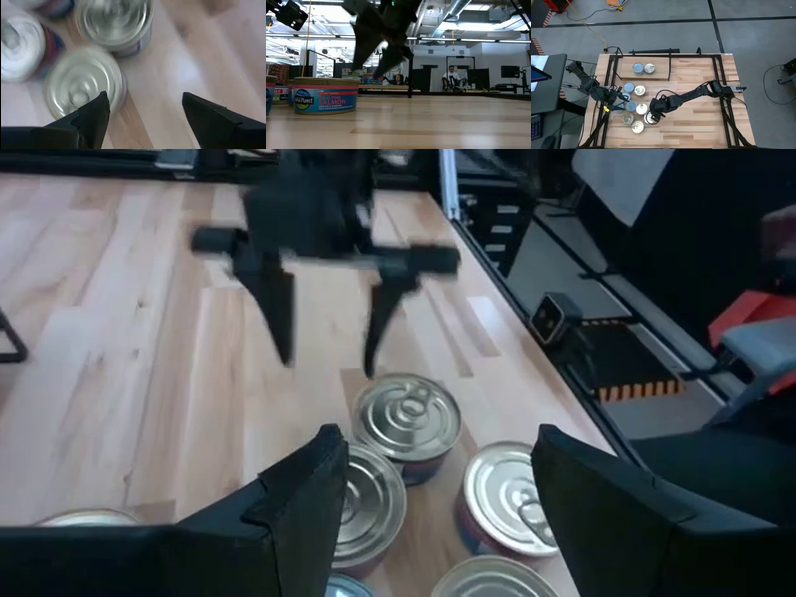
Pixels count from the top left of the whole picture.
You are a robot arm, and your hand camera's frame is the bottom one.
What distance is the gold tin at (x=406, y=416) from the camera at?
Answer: Its depth is about 0.31 metres.
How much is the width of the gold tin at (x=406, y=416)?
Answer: About 0.08 metres across.
